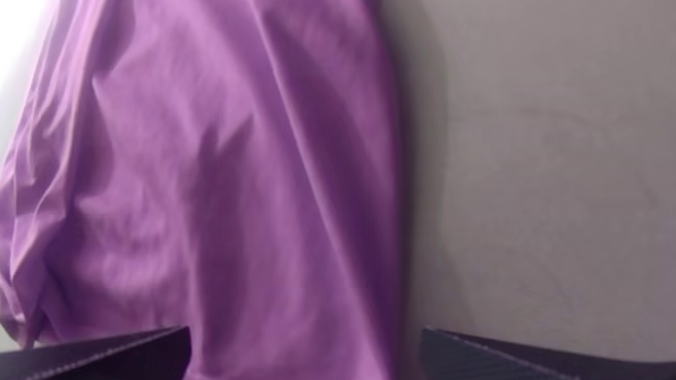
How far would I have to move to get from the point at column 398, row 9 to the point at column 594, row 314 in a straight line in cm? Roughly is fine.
Measured point to point, the point at column 398, row 9 and the point at column 594, row 314 are 15 centimeters apart.

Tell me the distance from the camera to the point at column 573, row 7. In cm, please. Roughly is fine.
The point at column 573, row 7 sits 13 centimeters from the camera.

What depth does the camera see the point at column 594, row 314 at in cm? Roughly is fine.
From where the picture was taken, the point at column 594, row 314 is about 12 centimeters away.

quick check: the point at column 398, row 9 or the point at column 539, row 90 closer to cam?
Between the point at column 398, row 9 and the point at column 539, row 90, the lens is nearest to the point at column 539, row 90.

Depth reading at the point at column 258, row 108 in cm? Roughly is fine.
The camera sees the point at column 258, row 108 at a depth of 17 centimeters.

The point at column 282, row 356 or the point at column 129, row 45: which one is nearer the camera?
Of the point at column 282, row 356 and the point at column 129, row 45, the one in front from the camera's view is the point at column 282, row 356.

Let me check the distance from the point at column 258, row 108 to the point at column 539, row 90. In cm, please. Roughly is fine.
The real-world distance between the point at column 258, row 108 and the point at column 539, row 90 is approximately 12 centimeters.

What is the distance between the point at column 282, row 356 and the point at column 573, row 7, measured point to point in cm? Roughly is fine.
The Euclidean distance from the point at column 282, row 356 to the point at column 573, row 7 measures 20 centimeters.

